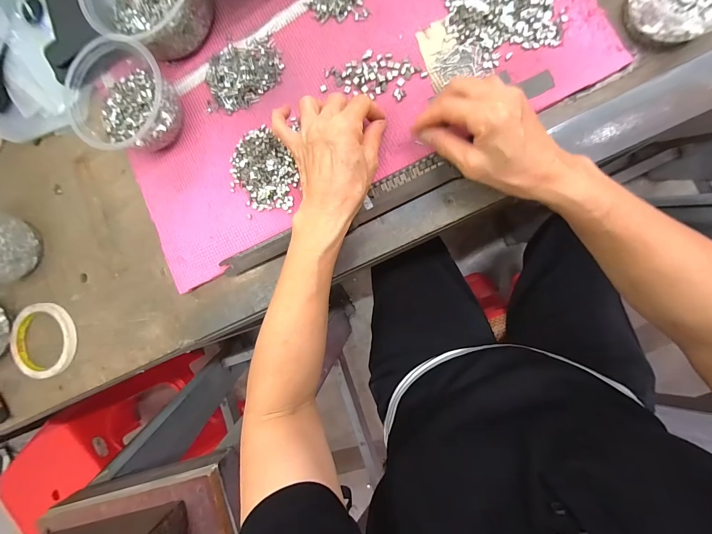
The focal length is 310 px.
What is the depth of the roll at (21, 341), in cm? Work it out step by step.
Edge pixels: (42, 302), (42, 379)
Real size ~ 10.3 cm
Size in pixels = 379 - 302 = 77 px
Depth = focal length * real size / size in pixels = 310 * 10.3 / 77 = 41.5 cm
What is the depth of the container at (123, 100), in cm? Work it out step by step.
Edge pixels: (67, 107), (182, 107)
Real size ~ 13.0 cm
Size in pixels = 182 - 67 = 115 px
Depth = focal length * real size / size in pixels = 310 * 13.0 / 115 = 35.0 cm
